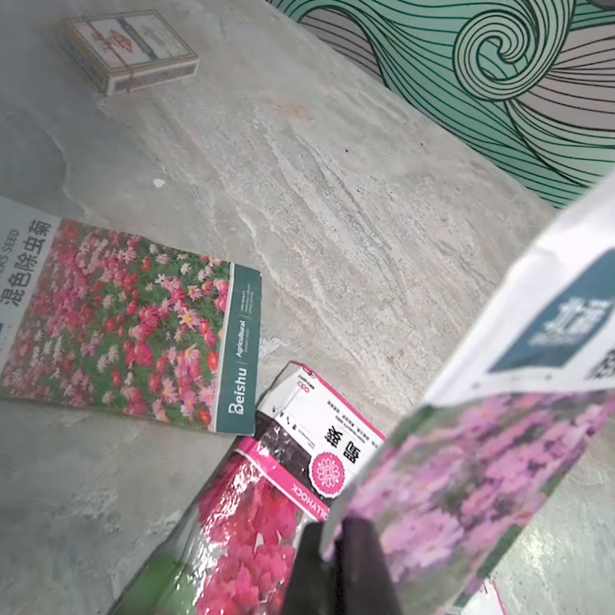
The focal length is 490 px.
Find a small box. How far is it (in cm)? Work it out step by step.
Pixel: (127, 49)
Endpoints: (74, 58), (187, 45)
Size in the image = sqrt((187 - 74)^2 + (58 - 45)^2) = 114 px
True size: about 8.8 cm
Depth = focal length * true size / size in the image = 490 * 8.8 / 114 = 37.8 cm
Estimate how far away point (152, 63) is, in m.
0.383
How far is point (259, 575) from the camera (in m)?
0.243
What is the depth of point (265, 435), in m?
0.282
